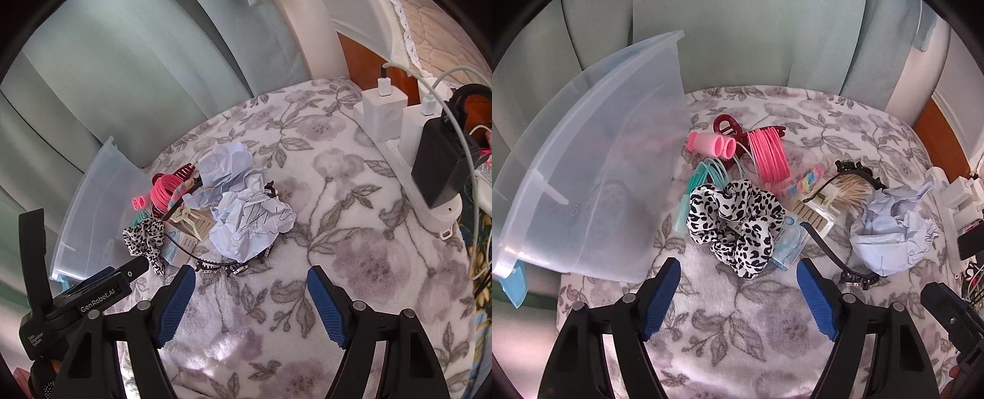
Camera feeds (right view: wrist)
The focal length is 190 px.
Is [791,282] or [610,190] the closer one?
[610,190]

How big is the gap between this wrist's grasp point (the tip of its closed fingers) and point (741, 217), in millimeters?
34

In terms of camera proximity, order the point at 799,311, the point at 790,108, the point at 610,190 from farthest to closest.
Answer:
the point at 790,108, the point at 799,311, the point at 610,190

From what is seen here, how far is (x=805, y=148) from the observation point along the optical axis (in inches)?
9.43

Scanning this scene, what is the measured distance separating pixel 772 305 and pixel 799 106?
316 millimetres

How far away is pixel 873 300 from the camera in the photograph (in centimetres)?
14.3

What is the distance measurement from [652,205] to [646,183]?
2.8 cm

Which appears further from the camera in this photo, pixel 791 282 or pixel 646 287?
pixel 791 282

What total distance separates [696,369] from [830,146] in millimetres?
322

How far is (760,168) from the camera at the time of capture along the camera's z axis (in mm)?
178

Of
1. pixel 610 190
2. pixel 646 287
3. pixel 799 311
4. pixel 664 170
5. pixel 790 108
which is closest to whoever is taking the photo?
pixel 646 287

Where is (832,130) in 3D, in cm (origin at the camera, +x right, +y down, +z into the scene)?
(15.4, -12.9, 25.5)

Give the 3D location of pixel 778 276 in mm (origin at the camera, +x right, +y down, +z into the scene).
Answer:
(39, 63, 170)

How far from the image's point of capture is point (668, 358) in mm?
136

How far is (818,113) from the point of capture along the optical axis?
0.278m

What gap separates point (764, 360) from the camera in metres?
0.132

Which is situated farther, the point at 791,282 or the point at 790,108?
the point at 790,108

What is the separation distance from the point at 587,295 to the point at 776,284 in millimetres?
236

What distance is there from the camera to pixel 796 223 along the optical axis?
0.166 meters

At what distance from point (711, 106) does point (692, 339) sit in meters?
0.354

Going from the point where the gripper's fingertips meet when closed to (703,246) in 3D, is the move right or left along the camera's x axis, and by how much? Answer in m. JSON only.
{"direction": "left", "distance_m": 0.035}

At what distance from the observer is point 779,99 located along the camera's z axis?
0.299m

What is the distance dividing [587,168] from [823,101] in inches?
14.90

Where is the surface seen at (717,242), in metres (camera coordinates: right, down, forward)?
(-0.017, 0.028, 0.163)

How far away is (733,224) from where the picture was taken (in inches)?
6.87

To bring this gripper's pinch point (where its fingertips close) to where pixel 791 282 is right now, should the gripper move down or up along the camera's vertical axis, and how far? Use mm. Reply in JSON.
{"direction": "down", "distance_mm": 34}

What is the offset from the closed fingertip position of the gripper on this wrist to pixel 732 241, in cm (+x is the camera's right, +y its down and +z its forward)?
(-0.5, -0.7, 3.6)
